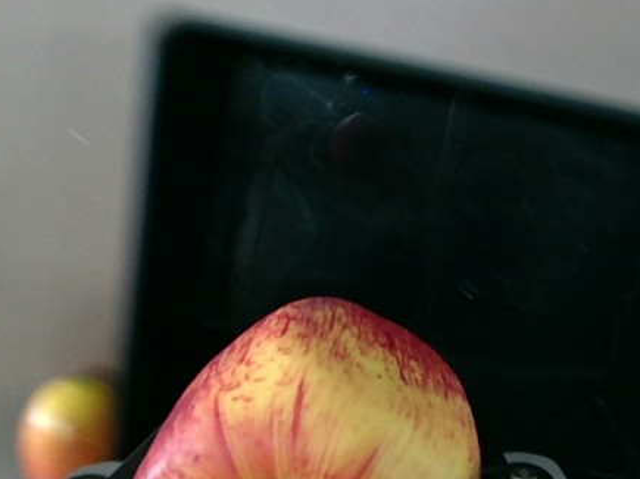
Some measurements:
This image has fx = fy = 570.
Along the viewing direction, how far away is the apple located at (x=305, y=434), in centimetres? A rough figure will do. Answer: 10
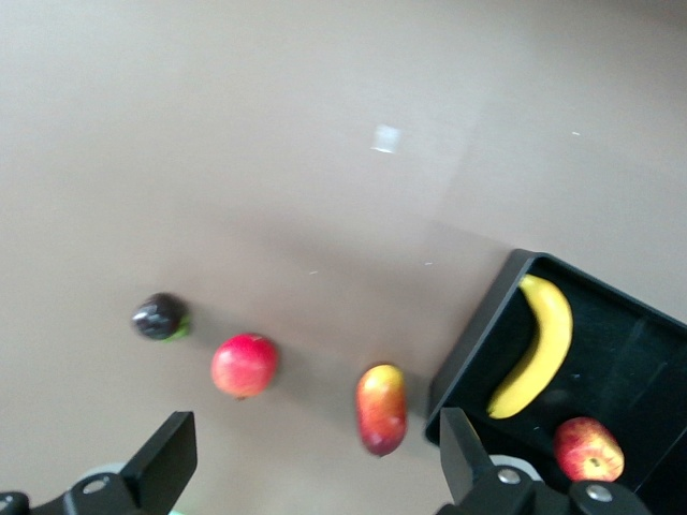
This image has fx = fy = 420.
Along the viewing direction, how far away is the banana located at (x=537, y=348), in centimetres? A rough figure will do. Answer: 48
